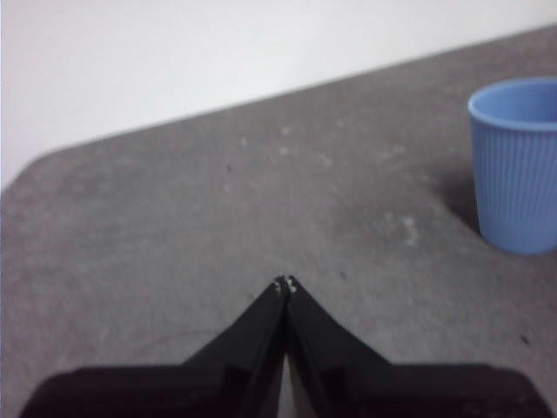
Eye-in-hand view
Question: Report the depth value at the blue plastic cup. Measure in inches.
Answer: 11.5

